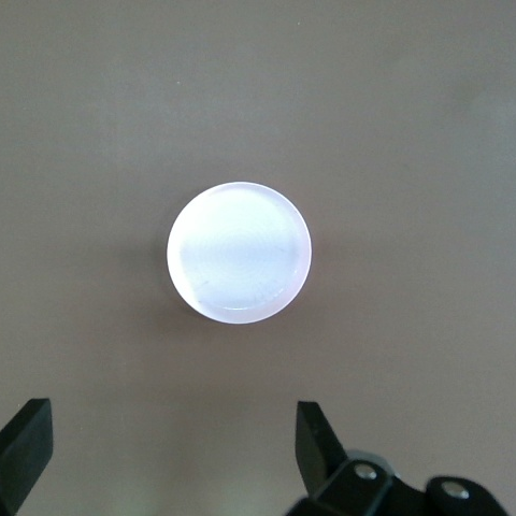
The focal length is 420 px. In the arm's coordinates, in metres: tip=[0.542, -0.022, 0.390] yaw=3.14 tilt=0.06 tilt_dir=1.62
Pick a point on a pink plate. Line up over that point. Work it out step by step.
Pink plate: at (239, 252)
Where the gripper would land: (193, 254)
Offset right in the picture ~ 0.060 m
Offset up in the picture ~ 0.002 m
Picture right, in the arm's axes = (cos(yaw), sin(yaw)) = (cos(3.14), sin(3.14)) = (-1.000, 0.002)
Picture up, in the arm's axes = (-sin(yaw), cos(yaw)) = (-0.002, -1.000)
Move = offset right * picture right + offset up * picture up = 0.060 * (-1.000, 0.002) + 0.002 * (-0.002, -1.000) = (-0.060, -0.002) m
New position = tip + move = (0.542, -0.022) + (-0.060, -0.002) = (0.482, -0.024) m
Length of the move = sqrt((-0.060)**2 + (-0.002)**2) = 0.060 m
Lined up to begin with (within 0.02 m)? 0.060 >= 0.02, so no
